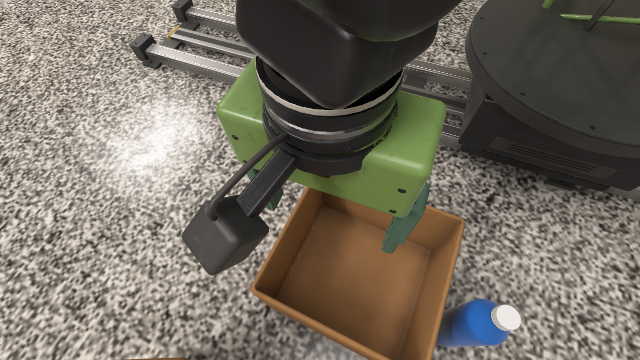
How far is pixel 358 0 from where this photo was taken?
0.054m

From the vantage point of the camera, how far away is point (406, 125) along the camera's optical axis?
14.2 cm

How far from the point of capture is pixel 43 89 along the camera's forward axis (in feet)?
3.130

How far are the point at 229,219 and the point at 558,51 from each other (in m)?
0.755

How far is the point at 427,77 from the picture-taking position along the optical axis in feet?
3.013

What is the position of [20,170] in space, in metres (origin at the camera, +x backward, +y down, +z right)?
(-0.801, -0.025, -0.800)

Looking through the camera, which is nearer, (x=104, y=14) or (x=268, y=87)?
(x=268, y=87)

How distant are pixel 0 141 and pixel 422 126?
1.194 metres

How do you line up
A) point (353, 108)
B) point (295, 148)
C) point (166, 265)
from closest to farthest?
point (353, 108) → point (295, 148) → point (166, 265)

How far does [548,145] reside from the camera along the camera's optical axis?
0.625 m

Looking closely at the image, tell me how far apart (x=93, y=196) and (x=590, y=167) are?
1.148 metres

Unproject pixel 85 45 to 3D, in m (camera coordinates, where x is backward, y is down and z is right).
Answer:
(-1.060, -0.475, -0.828)

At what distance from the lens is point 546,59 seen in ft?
1.938

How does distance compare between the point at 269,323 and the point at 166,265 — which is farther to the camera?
the point at 166,265

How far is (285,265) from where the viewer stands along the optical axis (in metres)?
0.597

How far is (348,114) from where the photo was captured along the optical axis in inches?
4.49

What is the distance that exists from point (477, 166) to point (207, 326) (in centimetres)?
73.4

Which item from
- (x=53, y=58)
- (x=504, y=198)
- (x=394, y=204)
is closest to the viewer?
(x=394, y=204)

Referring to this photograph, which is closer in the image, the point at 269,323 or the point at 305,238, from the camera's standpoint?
the point at 269,323

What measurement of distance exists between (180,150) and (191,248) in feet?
2.556

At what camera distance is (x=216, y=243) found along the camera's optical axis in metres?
0.119

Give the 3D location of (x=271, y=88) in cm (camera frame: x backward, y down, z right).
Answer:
(-12.2, -3.7, -2.0)

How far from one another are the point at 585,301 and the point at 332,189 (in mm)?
730
